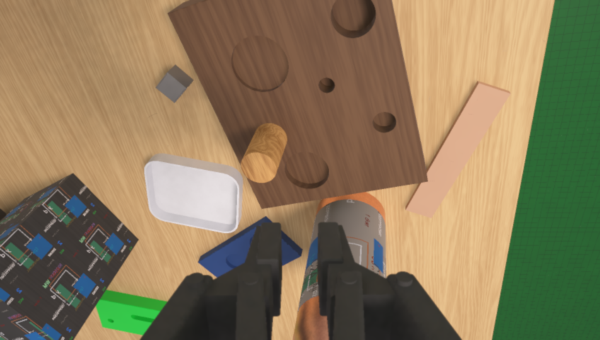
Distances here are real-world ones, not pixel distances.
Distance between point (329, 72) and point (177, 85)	0.117 meters
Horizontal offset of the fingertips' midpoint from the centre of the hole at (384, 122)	0.050 meters
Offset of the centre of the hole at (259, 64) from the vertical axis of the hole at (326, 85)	0.047 meters
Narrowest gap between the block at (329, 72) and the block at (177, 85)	0.019 meters
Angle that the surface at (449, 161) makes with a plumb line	90 deg
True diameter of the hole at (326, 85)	0.011 meters
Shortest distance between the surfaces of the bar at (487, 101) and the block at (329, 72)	0.005 meters
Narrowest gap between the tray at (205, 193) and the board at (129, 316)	0.148 meters
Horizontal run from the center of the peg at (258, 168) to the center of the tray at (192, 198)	0.116 meters
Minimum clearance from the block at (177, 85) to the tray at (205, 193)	0.063 meters
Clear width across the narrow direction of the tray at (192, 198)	0.069 meters
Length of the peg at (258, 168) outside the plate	0.040 meters
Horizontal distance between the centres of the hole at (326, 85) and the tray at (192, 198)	0.176 meters
